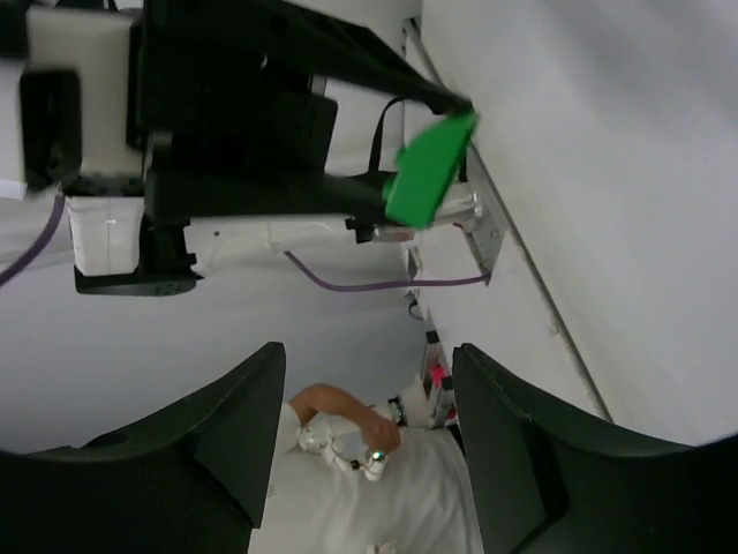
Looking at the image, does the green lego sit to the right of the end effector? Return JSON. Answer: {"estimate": true}
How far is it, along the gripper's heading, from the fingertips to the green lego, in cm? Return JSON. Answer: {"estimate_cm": 8.0}
